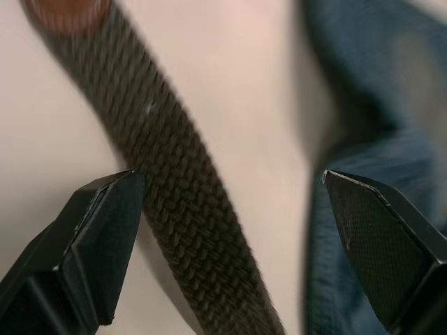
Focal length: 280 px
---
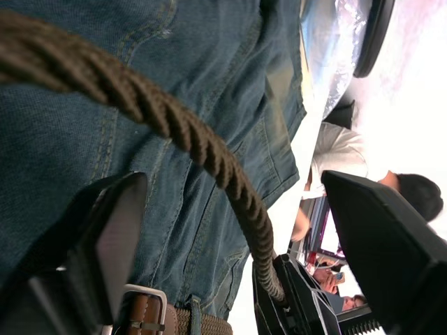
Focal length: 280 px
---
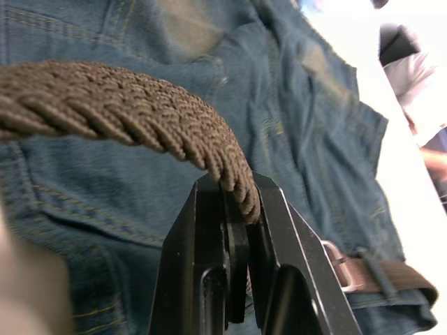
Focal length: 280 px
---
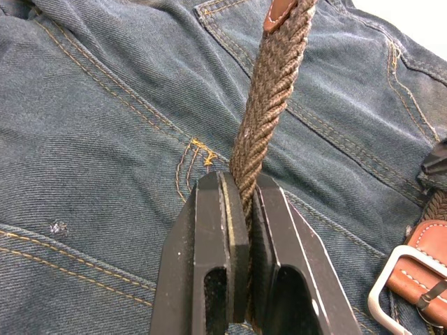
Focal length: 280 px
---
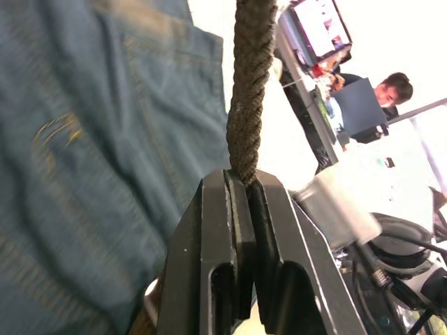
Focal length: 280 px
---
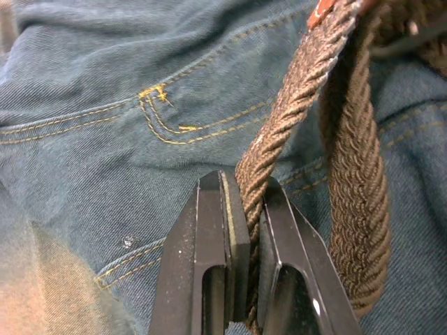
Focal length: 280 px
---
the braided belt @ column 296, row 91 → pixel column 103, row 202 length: 12.0cm
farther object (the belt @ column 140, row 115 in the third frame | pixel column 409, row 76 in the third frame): pixel column 409, row 76 in the third frame
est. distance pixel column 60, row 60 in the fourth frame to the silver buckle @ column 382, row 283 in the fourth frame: 21.7cm
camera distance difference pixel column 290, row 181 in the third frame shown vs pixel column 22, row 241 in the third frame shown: 13.5cm
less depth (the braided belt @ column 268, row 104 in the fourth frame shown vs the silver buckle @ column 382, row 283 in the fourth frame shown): the braided belt
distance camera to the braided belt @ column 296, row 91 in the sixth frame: 7.0cm
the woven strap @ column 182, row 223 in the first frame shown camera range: 10.7cm
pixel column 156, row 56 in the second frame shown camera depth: 16.3cm
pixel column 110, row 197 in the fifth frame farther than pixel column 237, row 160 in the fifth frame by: 11.2cm
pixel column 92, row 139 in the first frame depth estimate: 11.0cm
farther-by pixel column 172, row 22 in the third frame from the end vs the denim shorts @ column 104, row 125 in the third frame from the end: 4.0cm
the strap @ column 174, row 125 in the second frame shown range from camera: 6.8cm
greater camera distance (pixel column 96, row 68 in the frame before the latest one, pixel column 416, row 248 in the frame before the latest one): pixel column 416, row 248 in the frame before the latest one
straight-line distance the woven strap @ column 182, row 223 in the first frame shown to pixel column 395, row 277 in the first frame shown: 7.1cm
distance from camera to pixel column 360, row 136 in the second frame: 98.9cm
